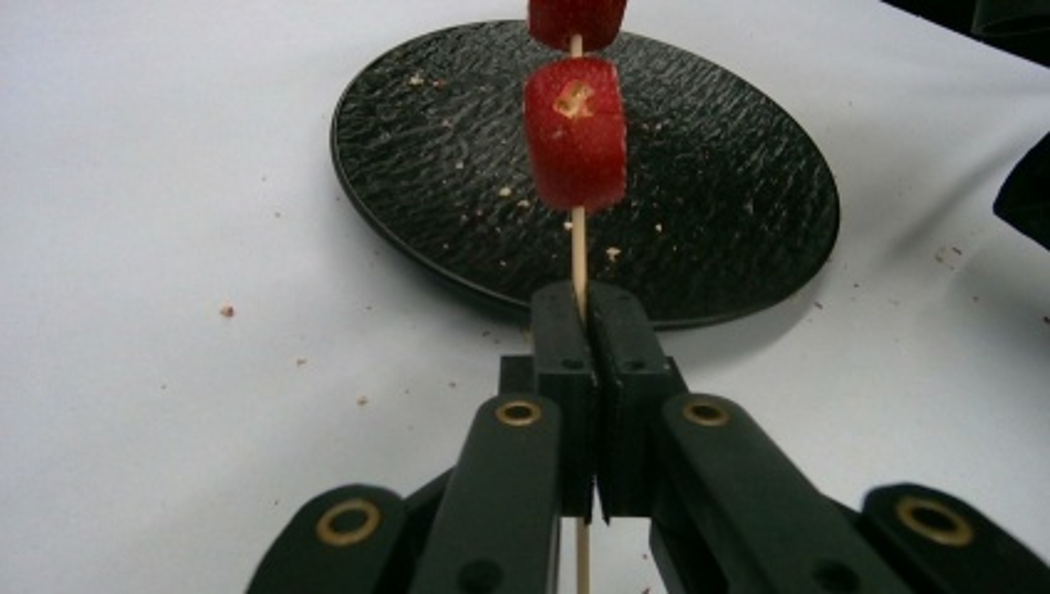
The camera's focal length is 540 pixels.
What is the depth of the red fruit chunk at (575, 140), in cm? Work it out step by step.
True size ≈ 2.3 cm
Edge pixels: (575, 60), (575, 206)
Size in pixels = 206 - 60 = 146 px
Distance = focal length * true size / size in pixels = 540 * 2.3 / 146 = 8.5 cm
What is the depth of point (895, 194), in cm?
26.4
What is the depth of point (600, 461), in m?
0.079
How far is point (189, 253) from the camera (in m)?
0.186
